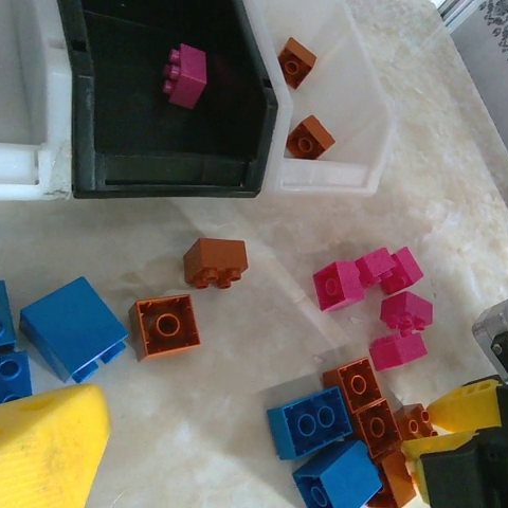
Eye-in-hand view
> In this view, is the pink brick at (185, 71) located to the left of the fingertips? Return a boolean.
True
> Which horizontal direction in the frame should the gripper slide to get away from the black container at (150, 159)?
right
> If the blue lego at (70, 325) had to go to where the pink brick at (185, 71) is, what would the move be in the camera's left/right, up/down and forward/back directions? Use cm. Roughly is fine. Count left and up and forward as positive.
-3, 17, 10
> State whether the blue brick at (312, 422) lies to the right or left of the pink brick at (185, 71) as seen in the image.
right
> To head to the pink brick at (185, 71), should the blue brick at (312, 422) move down or up in the image?
up
> Given the black container at (150, 159), is the blue brick at (312, 422) down or up from it in the picture?
down
